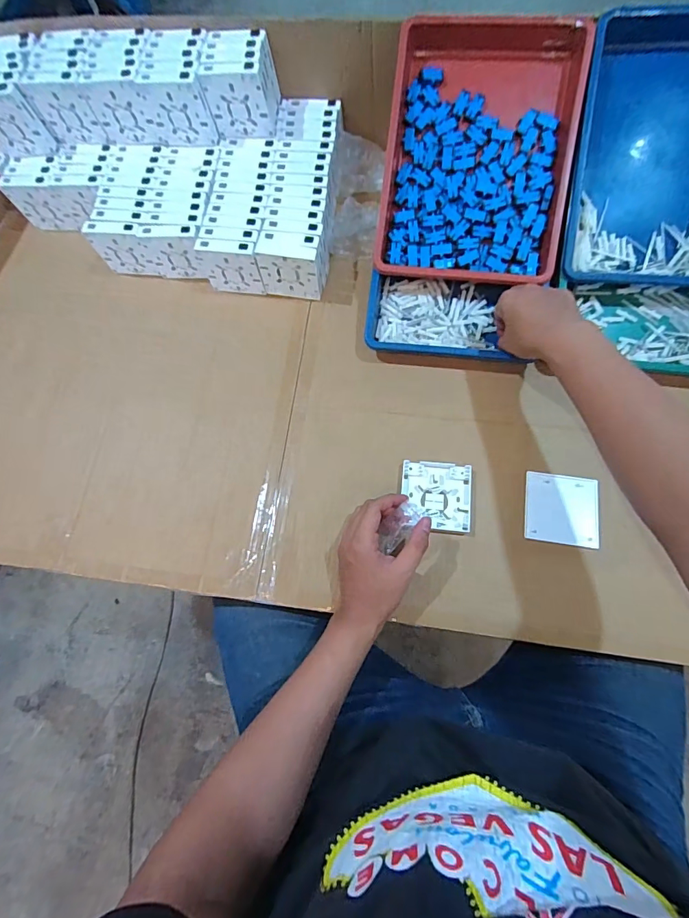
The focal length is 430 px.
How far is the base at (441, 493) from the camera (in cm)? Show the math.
Edge pixels: (436, 462), (436, 532)
Physical size: about 8.9 cm
Apparent size = 532 - 462 = 70 px
Depth = focal length * physical size / apparent size = 430 * 8.9 / 70 = 54.7 cm
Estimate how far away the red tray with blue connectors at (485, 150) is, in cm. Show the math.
Edge pixels: (485, 16), (485, 282)
Physical size: about 35.1 cm
Apparent size = 282 - 16 = 266 px
Depth = focal length * physical size / apparent size = 430 * 35.1 / 266 = 56.7 cm
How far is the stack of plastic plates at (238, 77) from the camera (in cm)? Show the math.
Edge pixels: (238, 30), (238, 139)
Physical size: about 16.1 cm
Apparent size = 139 - 30 = 109 px
Depth = focal length * physical size / apparent size = 430 * 16.1 / 109 = 63.5 cm
